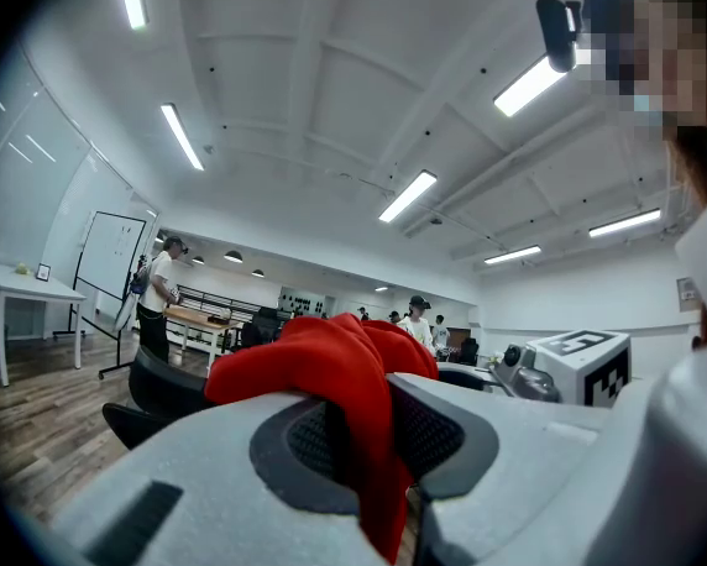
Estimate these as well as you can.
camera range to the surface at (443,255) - 4.9 m
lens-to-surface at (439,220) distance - 2.7 m
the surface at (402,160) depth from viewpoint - 2.7 m
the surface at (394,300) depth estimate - 5.8 m
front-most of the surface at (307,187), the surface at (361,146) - the surface at (361,146)
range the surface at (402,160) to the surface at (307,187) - 2.2 m
